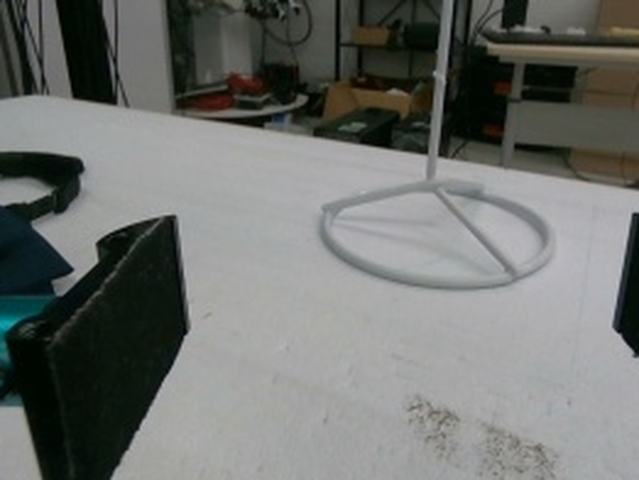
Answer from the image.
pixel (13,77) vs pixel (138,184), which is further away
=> pixel (13,77)
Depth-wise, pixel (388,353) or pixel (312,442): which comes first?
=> pixel (312,442)
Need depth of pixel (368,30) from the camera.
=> 3.054m
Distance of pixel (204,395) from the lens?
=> 0.193m
